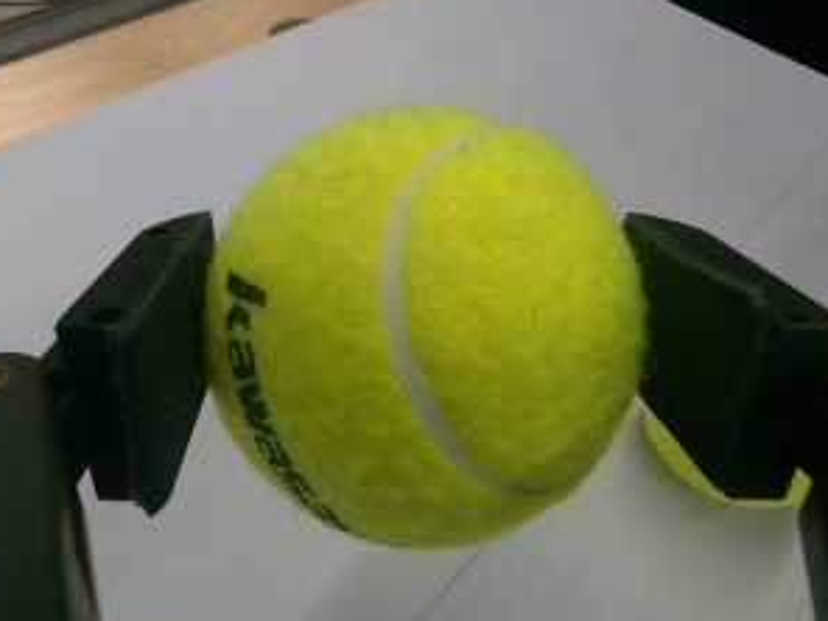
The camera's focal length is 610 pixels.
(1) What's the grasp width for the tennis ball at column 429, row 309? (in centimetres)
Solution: 7 cm
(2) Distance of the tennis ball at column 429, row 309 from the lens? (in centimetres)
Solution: 7 cm
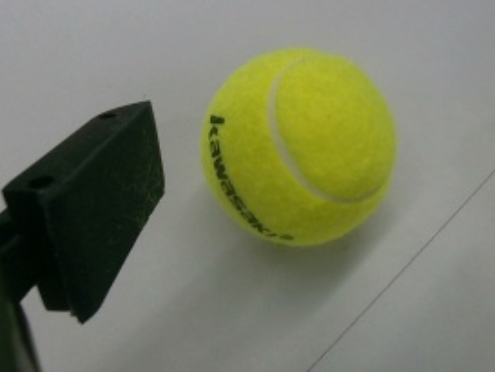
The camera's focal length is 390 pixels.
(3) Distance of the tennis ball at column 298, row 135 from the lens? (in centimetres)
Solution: 11 cm
